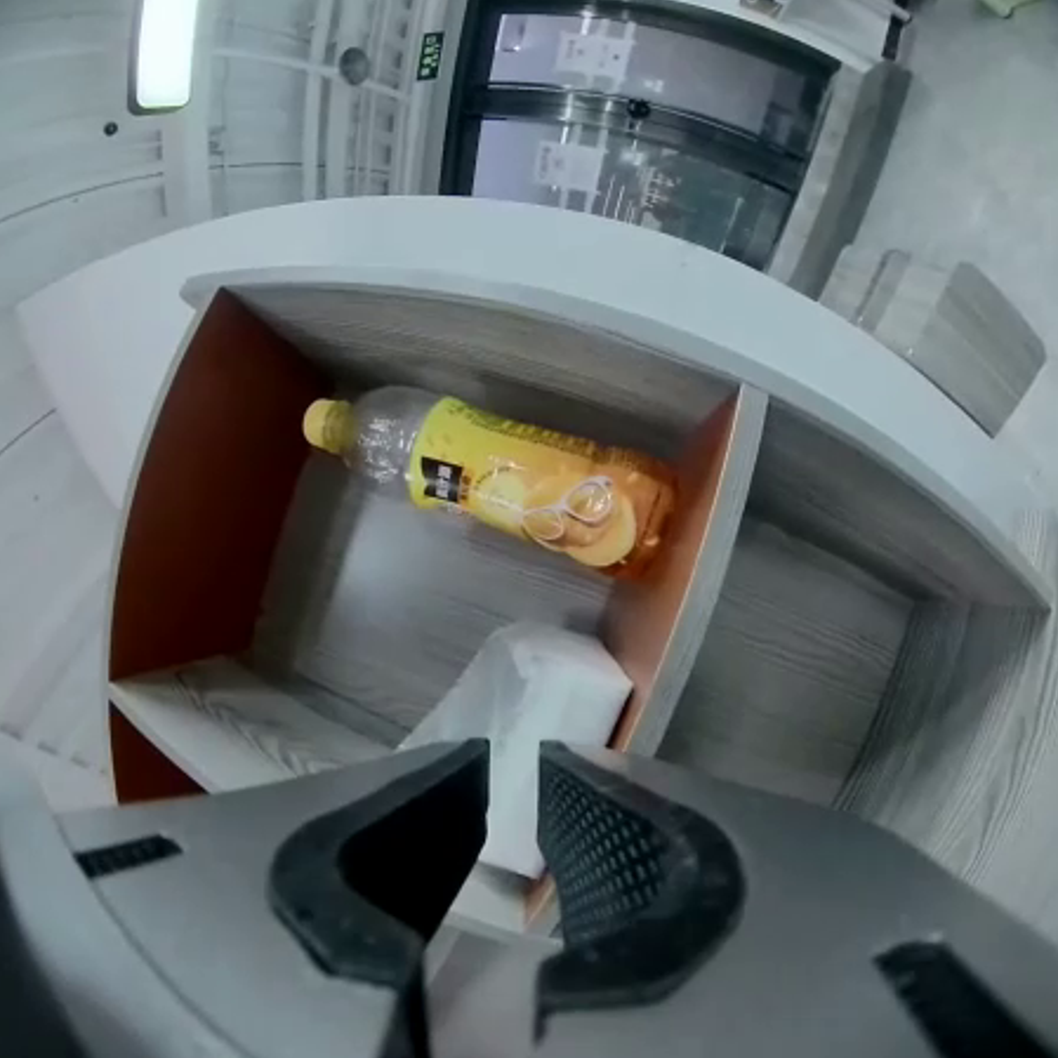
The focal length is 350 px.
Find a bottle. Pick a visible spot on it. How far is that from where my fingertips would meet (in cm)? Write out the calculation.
Where the fingertips would meet: at (496, 741), depth ≈ 10.7 cm
Bottle: at (569, 493), depth ≈ 15.6 cm
Ahead = object depth - fingertip depth = 15.6 - 10.7 = 4.9 cm
Right of the fingertips ≈ 2.9 cm
Down from the fingertips ≈ -8.9 cm
Total distance = √(ahead² + right² + down²) = √(4.9² + 2.9² + (-8.9)²) = 10.6 cm
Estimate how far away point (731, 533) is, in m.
0.11
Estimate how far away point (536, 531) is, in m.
0.17
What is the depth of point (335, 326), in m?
0.16
